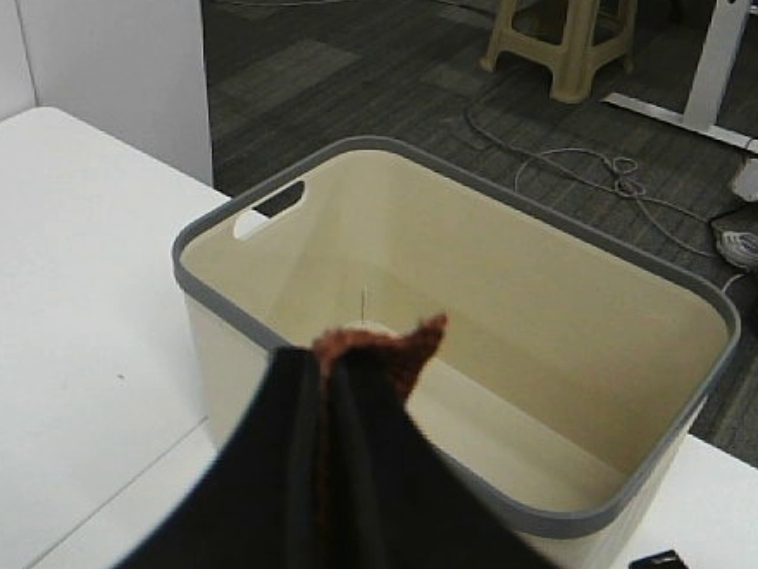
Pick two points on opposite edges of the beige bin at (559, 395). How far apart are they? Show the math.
Actual size ≈ 36.8 cm
Edges: (179, 234), (670, 454)
Apparent size = √((670 - 179)² + (454 - 234)²) = 538 px
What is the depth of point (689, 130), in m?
2.653
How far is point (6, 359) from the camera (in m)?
0.827
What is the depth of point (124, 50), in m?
1.416
